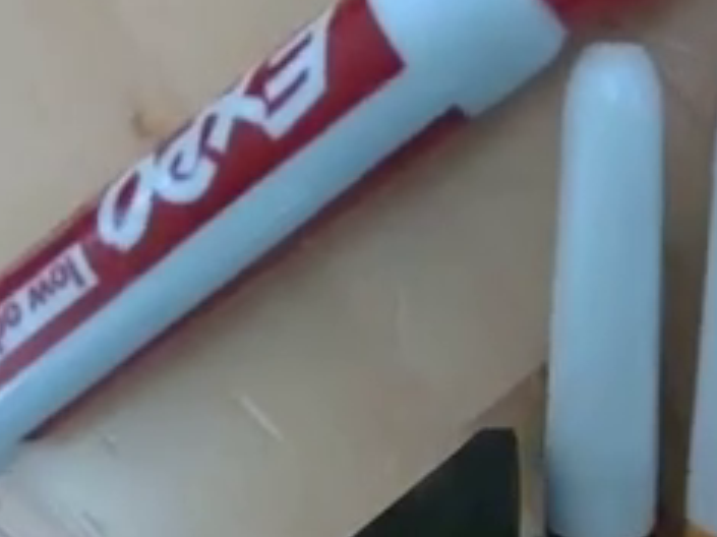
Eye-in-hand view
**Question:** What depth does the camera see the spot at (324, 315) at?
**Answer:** 11.7 centimetres

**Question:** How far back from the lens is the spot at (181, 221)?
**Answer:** 10.2 centimetres

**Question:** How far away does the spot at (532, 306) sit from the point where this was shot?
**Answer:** 10.7 centimetres

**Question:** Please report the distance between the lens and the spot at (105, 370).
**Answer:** 11.1 centimetres

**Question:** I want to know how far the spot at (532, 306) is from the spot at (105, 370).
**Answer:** 4.6 centimetres

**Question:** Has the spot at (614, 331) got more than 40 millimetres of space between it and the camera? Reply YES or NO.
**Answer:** YES

